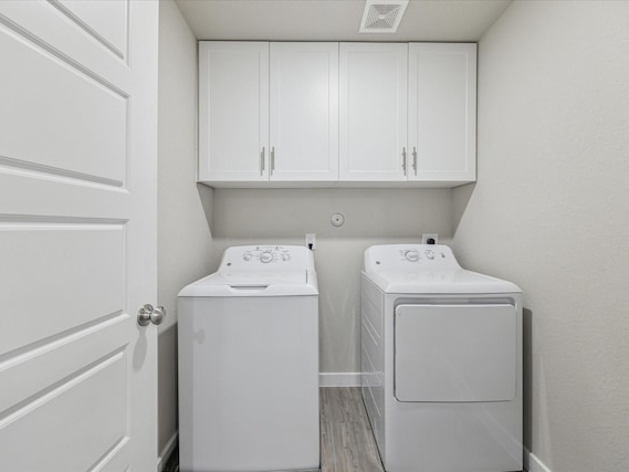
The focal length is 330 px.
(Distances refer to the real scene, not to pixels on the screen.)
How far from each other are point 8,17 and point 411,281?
1582 mm

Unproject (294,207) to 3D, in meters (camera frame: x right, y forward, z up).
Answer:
(-0.15, 2.44, 0.22)

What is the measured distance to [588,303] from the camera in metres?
1.28

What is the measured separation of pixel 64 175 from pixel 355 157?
5.46ft

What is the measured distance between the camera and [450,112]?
211cm

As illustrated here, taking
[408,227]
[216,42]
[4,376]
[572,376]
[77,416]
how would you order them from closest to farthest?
[4,376], [77,416], [572,376], [216,42], [408,227]

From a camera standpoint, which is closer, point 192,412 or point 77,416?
point 77,416

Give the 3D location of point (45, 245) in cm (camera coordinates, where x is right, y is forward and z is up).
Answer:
(-53, 64, -2)

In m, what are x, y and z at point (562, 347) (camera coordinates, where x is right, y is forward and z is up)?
(1.06, 1.41, -0.48)

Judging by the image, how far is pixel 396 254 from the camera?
2257mm

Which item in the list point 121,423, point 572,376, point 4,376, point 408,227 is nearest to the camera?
point 4,376

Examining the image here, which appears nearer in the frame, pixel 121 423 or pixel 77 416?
pixel 77 416

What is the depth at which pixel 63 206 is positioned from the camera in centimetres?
68

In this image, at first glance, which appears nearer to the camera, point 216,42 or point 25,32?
point 25,32

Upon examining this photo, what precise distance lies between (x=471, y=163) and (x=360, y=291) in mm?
1140

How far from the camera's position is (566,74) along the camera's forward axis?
1379 millimetres

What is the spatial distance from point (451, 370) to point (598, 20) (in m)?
1.52

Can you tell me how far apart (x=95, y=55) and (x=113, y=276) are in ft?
1.77

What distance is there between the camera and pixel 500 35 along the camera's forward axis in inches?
73.1

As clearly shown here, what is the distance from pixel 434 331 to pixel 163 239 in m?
1.35

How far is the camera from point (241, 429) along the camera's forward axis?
5.07 feet

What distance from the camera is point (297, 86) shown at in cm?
206

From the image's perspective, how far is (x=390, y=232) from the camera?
2.46 metres
